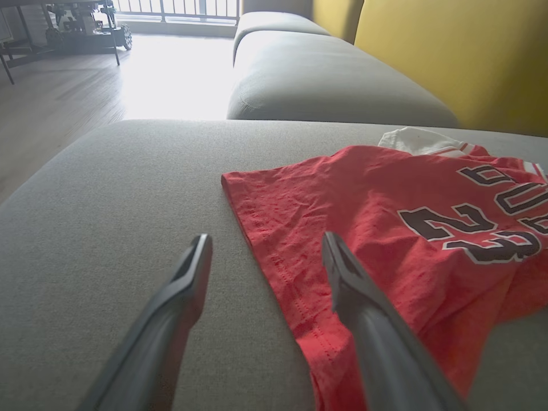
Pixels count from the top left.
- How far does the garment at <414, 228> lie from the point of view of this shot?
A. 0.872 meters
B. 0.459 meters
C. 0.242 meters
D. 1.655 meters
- C
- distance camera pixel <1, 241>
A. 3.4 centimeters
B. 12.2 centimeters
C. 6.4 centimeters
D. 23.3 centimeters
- D
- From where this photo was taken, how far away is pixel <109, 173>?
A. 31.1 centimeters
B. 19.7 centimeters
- A
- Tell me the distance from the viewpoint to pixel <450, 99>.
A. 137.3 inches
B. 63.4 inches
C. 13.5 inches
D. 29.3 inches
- D
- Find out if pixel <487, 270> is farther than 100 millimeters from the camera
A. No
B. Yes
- B
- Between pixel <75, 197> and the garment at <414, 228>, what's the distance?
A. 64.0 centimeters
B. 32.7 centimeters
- B
